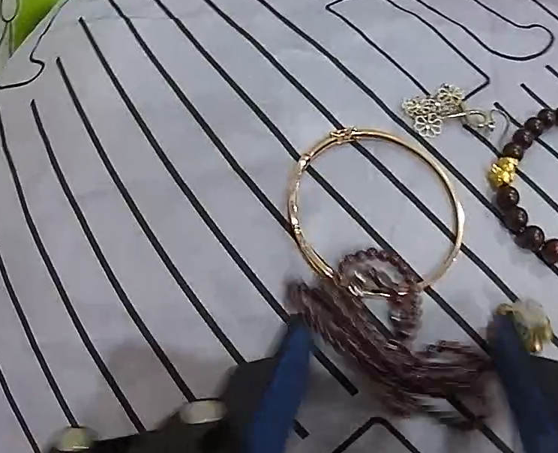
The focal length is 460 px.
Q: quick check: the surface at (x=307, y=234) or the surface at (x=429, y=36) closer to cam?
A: surface at (x=307, y=234)
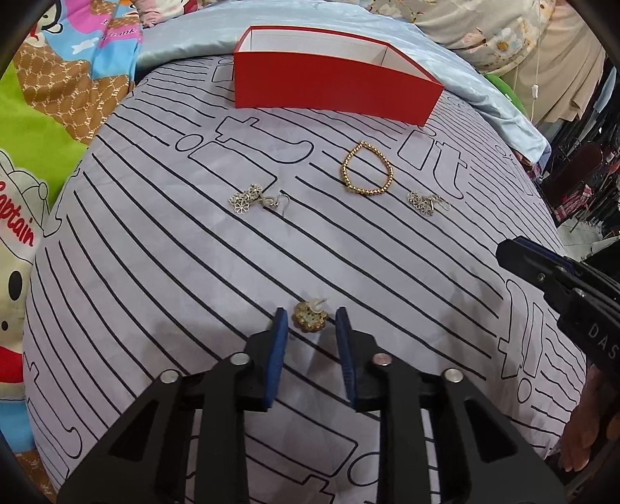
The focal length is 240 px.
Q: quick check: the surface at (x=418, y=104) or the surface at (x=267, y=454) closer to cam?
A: surface at (x=267, y=454)
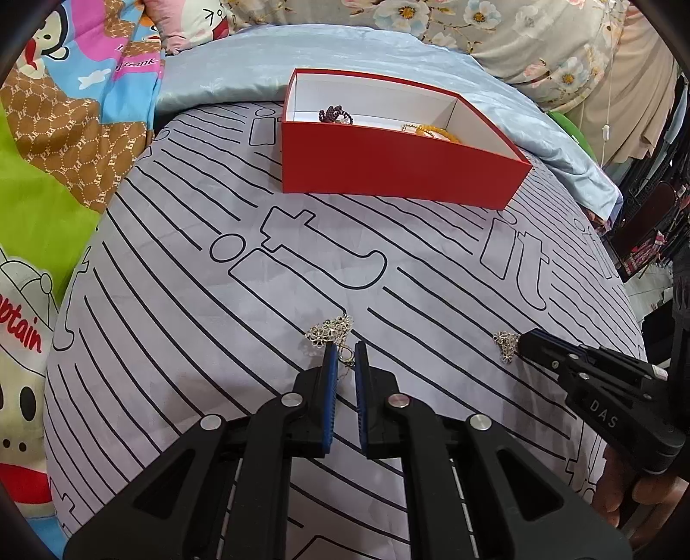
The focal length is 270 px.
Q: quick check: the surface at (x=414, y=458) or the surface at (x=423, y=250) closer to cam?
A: surface at (x=414, y=458)
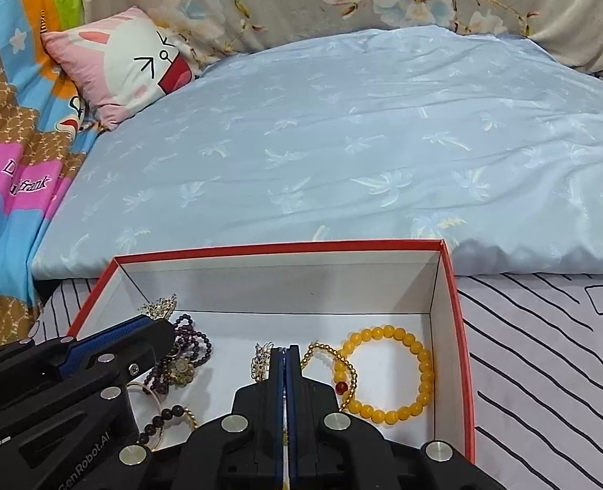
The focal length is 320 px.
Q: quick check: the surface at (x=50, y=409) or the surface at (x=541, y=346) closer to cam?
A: surface at (x=50, y=409)
